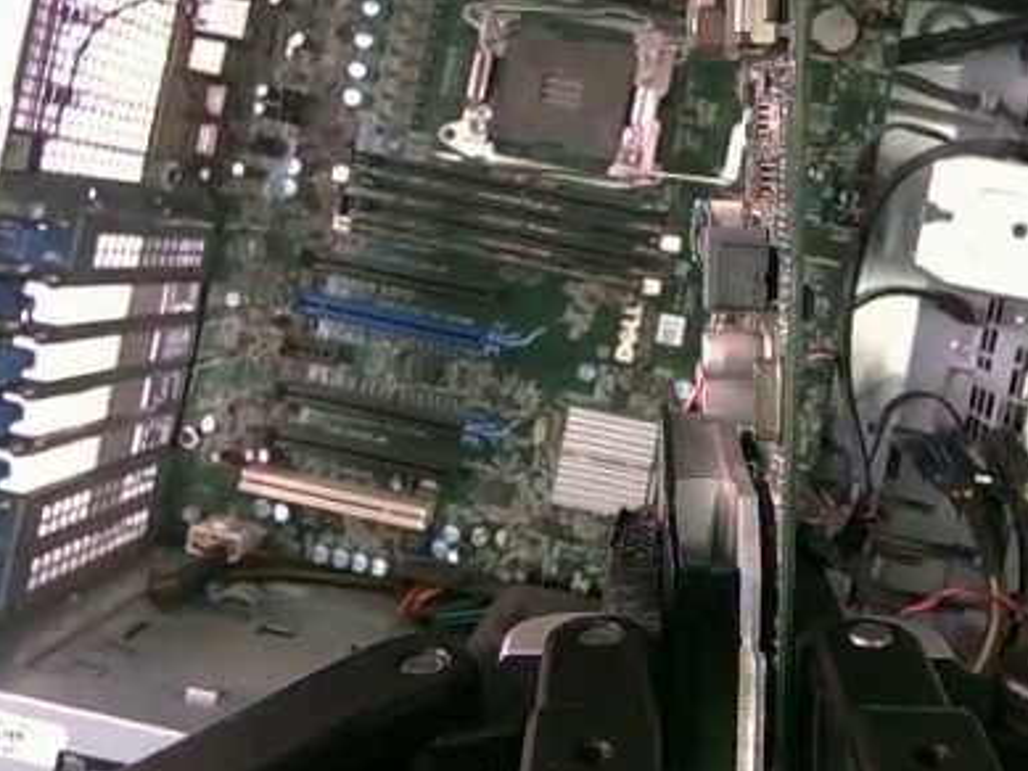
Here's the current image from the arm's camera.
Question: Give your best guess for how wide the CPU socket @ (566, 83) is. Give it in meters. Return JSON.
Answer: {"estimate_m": 0.087}

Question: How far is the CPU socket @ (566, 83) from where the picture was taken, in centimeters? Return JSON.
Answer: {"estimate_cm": 46.8}

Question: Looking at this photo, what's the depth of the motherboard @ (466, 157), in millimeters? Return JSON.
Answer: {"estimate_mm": 469}

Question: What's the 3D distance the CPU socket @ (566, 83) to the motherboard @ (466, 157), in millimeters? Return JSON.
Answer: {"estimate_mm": 56}

